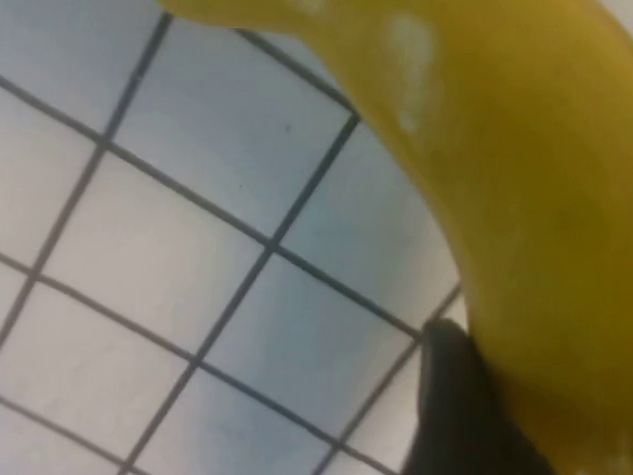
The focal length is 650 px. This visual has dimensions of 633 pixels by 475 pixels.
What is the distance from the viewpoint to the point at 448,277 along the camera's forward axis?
0.629ft

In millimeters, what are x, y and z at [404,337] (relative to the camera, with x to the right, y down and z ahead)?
(27, 30, 198)

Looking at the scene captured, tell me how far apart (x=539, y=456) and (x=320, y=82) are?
0.125 meters

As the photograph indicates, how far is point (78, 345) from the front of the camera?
0.199m

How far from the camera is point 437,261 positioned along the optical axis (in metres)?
0.191

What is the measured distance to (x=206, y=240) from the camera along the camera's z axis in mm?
190

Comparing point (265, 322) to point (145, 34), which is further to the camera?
point (265, 322)

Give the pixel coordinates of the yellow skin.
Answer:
(499, 171)

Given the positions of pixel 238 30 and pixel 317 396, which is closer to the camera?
pixel 238 30

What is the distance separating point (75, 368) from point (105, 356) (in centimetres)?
1.0

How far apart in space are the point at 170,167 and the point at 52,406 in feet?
0.281

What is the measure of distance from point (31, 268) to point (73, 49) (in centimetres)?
6.4

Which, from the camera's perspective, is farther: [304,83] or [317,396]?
[317,396]

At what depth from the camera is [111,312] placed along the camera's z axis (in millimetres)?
196

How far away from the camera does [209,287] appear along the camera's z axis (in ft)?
0.637

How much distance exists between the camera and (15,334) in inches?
7.79

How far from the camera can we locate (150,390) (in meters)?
0.203

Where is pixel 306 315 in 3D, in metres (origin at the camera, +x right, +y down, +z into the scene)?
(-0.003, 0.023, 0.197)
